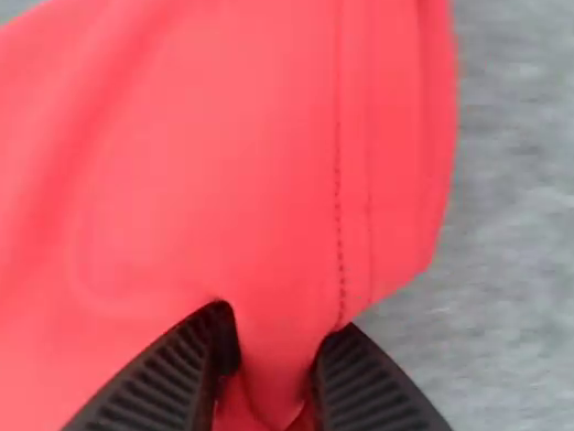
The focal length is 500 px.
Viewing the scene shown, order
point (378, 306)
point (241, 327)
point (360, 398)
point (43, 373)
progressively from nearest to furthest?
1. point (360, 398)
2. point (241, 327)
3. point (43, 373)
4. point (378, 306)

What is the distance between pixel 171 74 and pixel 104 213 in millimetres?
50

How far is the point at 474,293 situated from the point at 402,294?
1.09 inches

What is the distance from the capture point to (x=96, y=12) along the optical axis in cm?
16.3

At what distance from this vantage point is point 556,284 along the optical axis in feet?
0.620

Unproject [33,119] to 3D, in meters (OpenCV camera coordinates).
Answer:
(-0.080, -0.030, 0.162)

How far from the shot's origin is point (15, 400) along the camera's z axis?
16.0cm

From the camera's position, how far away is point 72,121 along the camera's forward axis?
16.1 cm

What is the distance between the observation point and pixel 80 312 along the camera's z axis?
0.532 feet

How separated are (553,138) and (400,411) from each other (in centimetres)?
14.4

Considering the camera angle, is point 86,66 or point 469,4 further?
point 469,4

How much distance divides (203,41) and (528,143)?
0.125 meters

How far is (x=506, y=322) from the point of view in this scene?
0.188 m

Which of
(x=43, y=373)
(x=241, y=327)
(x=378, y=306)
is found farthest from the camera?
(x=378, y=306)

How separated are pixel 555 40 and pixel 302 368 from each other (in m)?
0.159

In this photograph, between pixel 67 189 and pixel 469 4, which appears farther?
pixel 469 4

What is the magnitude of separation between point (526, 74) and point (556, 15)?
25 mm

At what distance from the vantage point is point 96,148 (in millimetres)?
164

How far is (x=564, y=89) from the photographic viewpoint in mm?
189

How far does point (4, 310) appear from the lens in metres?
0.163

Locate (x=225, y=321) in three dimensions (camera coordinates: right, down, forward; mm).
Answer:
(-15, 26, 120)

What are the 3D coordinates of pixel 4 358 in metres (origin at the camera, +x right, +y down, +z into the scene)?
(-0.091, 0.046, 0.162)

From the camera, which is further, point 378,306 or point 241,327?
point 378,306
